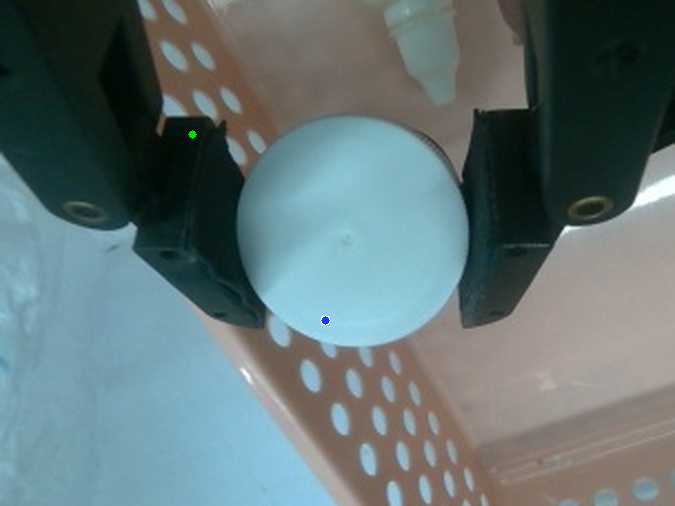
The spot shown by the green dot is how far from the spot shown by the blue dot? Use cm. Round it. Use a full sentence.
The direct distance between the spot shown by the blue dot and the spot shown by the green dot works out to 4 centimeters.
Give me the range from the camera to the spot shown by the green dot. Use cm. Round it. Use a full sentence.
The spot shown by the green dot sits 9 centimeters from the camera.
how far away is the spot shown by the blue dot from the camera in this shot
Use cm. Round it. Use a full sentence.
The depth at the spot shown by the blue dot is 10 centimeters.
